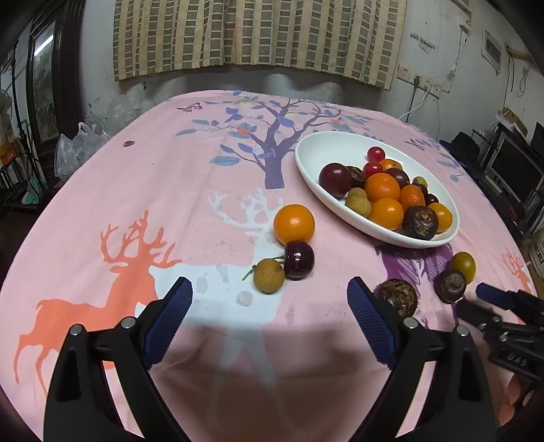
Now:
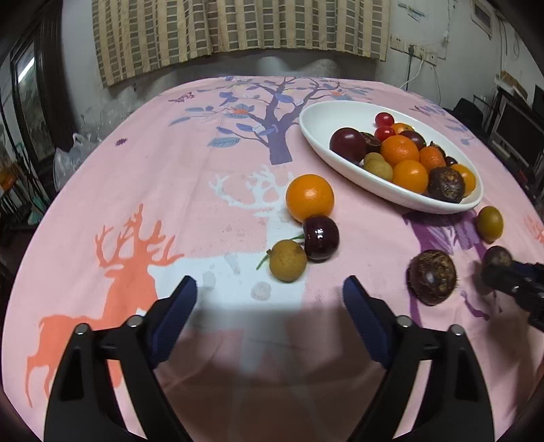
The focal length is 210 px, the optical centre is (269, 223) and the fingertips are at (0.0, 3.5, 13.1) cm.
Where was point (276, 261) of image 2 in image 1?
[259, 275]
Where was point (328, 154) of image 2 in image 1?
[315, 187]
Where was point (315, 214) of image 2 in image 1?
[296, 239]
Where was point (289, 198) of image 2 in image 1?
[276, 223]
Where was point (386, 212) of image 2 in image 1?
[360, 243]
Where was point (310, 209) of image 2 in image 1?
[292, 235]
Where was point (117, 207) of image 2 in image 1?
[122, 209]
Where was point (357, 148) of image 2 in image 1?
[343, 183]
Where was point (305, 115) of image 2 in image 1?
[302, 145]
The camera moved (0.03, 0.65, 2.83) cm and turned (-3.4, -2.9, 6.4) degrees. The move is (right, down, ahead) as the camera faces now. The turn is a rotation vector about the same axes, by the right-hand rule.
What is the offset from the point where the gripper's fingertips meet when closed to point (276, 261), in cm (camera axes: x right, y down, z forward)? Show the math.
In image 1: (259, 275)
Lens distortion: small
Without the rotation = (259, 275) rotated by (3.4, 2.9, -6.4) degrees = (275, 262)
Disparity in x = 275 - 276 = -1 px, too small to triangulate
Depth ≈ 12.3 cm
Right of the camera = (x - centre x) × depth / focal length = (276 - 269) × 12.3 / 210 = 0.4 cm
Down from the camera = (y - centre y) × depth / focal length = (261 - 223) × 12.3 / 210 = 2.2 cm
Offset = (right, down, depth) - fingertips = (0.4, 2.2, 12.3) - (0.0, 3.5, 13.1) = (0.4, -1.3, -0.8) cm
Would closing now pinch that exact spot? maybe
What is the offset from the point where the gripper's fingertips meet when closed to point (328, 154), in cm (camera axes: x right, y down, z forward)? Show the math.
In image 1: (315, 187)
Lens distortion: too large to triangulate
Depth ≈ 16.9 cm
Right of the camera ≈ 5.1 cm
Down from the camera ≈ -6.0 cm
Offset = (right, down, depth) - fingertips = (5.1, -6.0, 16.9) - (0.0, 3.5, 13.1) = (5.1, -9.5, 3.8) cm
Would closing now pinch that exact spot? no
